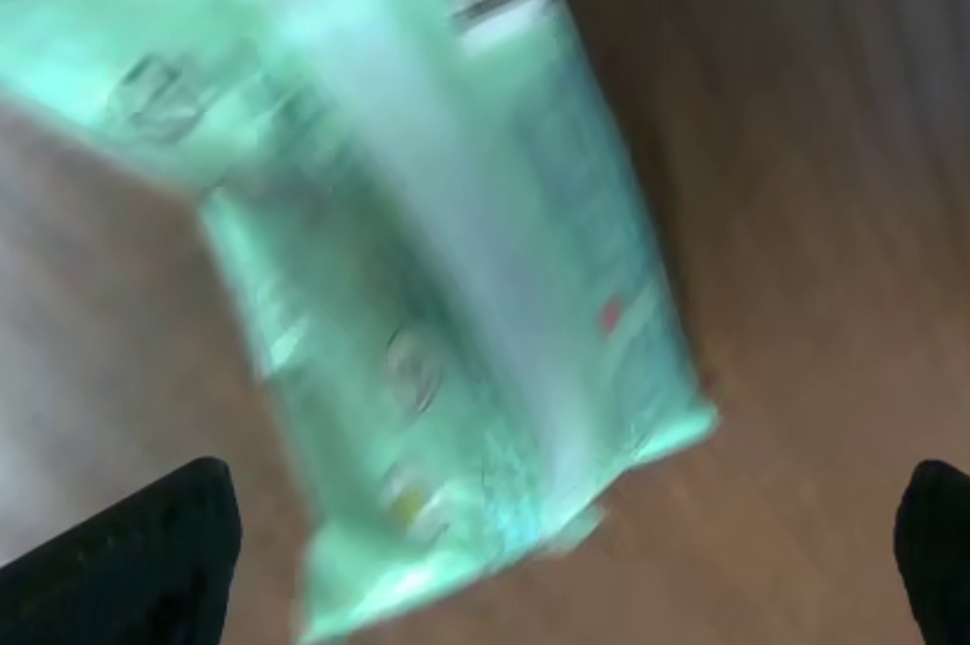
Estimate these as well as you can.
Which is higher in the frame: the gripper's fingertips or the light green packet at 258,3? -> the light green packet at 258,3
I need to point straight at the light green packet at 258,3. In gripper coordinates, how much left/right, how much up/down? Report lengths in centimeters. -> 4 centimeters left, then 5 centimeters up
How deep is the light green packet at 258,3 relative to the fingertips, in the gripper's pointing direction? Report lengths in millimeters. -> 38 millimeters
